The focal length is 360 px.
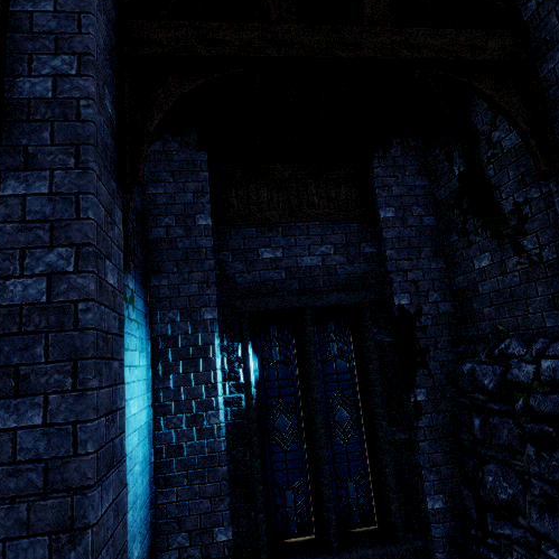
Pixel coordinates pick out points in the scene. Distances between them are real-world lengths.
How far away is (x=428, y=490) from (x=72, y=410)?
518cm

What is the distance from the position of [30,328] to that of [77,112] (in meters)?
1.55

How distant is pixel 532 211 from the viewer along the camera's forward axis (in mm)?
4609

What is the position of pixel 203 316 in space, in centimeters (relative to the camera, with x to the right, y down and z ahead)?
(-115, 56, 528)

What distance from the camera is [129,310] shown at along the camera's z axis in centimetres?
436

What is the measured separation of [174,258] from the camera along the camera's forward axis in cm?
541

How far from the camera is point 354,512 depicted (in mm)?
5575

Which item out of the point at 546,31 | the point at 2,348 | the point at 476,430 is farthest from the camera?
the point at 476,430

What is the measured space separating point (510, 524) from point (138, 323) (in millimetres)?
5345

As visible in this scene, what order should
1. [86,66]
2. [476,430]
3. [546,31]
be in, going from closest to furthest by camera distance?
1. [86,66]
2. [546,31]
3. [476,430]

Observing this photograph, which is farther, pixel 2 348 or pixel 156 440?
pixel 156 440

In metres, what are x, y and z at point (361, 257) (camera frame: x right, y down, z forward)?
(1.38, -0.37, 6.23)

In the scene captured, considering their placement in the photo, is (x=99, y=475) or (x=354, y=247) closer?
(x=99, y=475)

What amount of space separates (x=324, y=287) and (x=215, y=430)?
2.79 metres

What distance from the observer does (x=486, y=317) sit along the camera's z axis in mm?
5439

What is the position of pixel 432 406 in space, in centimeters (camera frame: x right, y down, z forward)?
(232, 194, 554)

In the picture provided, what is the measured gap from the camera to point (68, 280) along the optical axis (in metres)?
2.25

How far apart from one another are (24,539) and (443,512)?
537cm

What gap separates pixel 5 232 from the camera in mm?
2256

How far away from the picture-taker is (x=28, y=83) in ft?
8.27

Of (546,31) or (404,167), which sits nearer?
(546,31)

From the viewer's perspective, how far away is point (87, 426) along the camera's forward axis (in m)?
2.08

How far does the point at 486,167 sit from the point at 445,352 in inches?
110
